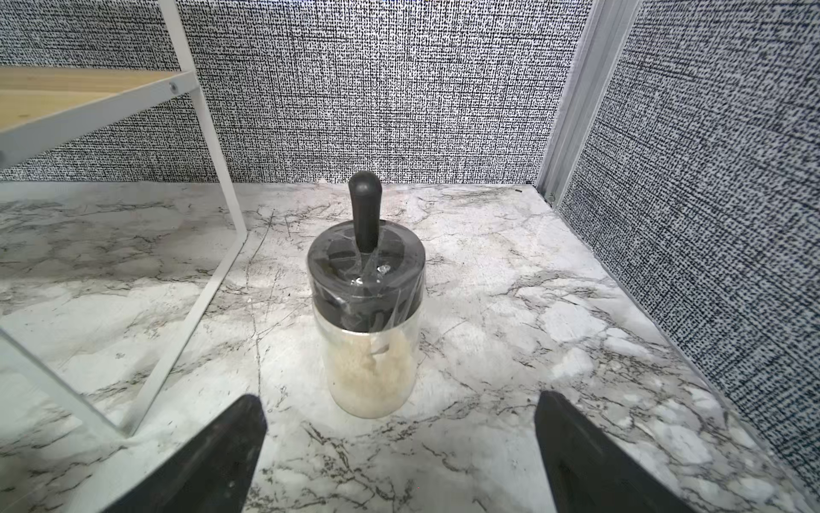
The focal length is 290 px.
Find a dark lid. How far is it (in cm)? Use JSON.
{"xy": [365, 255], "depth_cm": 14.3}
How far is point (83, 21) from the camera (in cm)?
36.4
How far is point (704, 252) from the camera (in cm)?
28.5
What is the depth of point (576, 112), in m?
0.413
